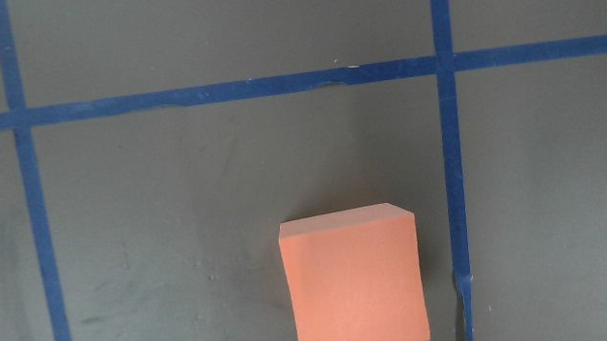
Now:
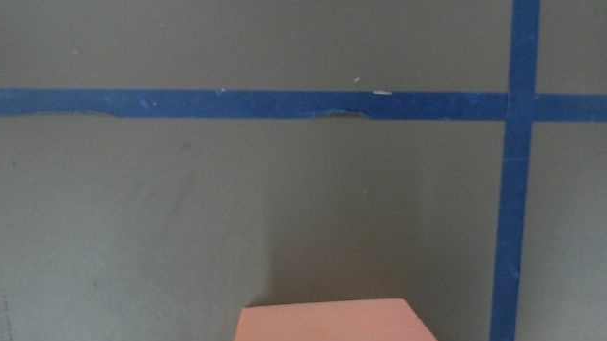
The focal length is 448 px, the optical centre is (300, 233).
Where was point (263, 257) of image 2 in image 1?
[290, 187]
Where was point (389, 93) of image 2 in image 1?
[357, 66]
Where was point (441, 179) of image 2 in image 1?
[400, 118]
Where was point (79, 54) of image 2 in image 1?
[155, 69]
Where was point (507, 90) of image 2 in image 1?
[434, 53]
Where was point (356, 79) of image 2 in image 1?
[335, 60]
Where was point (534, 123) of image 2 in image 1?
[456, 73]
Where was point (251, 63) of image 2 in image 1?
[266, 59]
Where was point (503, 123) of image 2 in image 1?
[435, 75]
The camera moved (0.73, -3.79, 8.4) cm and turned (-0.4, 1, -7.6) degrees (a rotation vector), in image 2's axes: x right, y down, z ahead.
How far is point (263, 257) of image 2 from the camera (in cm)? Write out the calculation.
Same point in image 1: (290, 187)
Lens distortion: small
Without the rotation = (290, 187) rotated by (0.4, -1, 7.6) degrees = (289, 182)
Parallax in y = 182 - 257 = -75 px
Pixels from centre = 182 - 233 = -51 px
Depth = (focal length * move down - pixels from centre * move ahead) / parallax = (448 * (-3.79) - (-51) * 8.4) / (-75) = (-1697.92 - (-428.4)) / (-75) = -1269.52 / (-75) = 16.9 cm
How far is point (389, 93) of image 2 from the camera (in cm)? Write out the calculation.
Same point in image 1: (357, 66)
Lens distortion: small
Without the rotation = (357, 66) rotated by (0.4, -1, 7.6) degrees = (371, 71)
Parallax in y = 71 - 93 = -22 px
Pixels from centre = 71 - 233 = -162 px
Depth = (focal length * move down - pixels from centre * move ahead) / parallax = (448 * (-3.79) - (-162) * 8.4) / (-22) = (-1697.92 - (-1360.8)) / (-22) = -337.12 / (-22) = 15.3 cm
